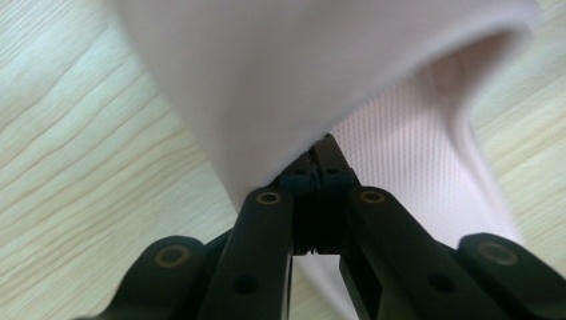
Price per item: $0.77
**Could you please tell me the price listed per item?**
The listed price is $0.77 per item.

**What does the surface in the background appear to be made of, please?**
Light wood or wood-look laminate

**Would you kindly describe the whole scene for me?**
A black jointed gripper reaches in from the bottom of the photo, with its tips at a pale pinkish, curved item. Part of the item is smooth and another part has fine ribbed lines. It lies on a light surface with a wood grain pattern, and some of the view is blurry.

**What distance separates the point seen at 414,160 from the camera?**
Approximately 5.5 inches

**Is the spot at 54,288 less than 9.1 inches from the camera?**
Yes

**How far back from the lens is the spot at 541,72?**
Approximately 5.2 inches

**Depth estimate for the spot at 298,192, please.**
Approximately 3.5 inches

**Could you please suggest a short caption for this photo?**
Black gripper at a pale pinkish item

